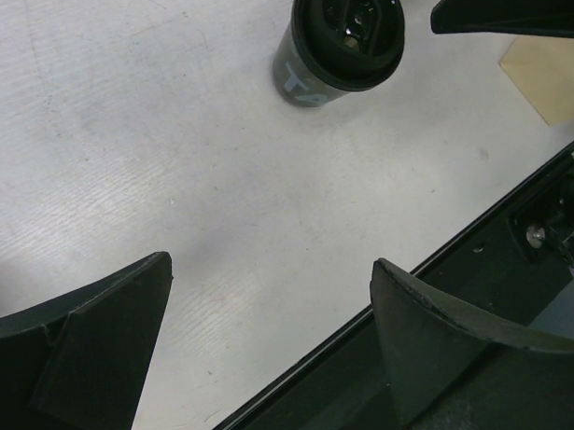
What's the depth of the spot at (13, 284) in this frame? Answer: Looks like 261 millimeters.
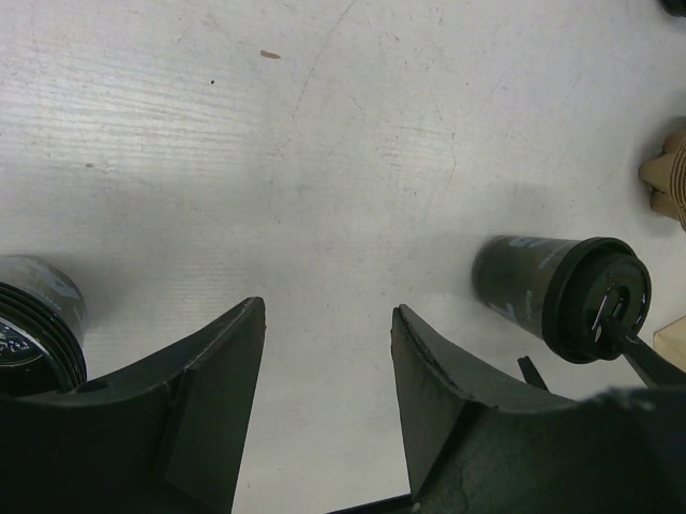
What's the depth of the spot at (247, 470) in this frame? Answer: Looks like 311 millimeters.
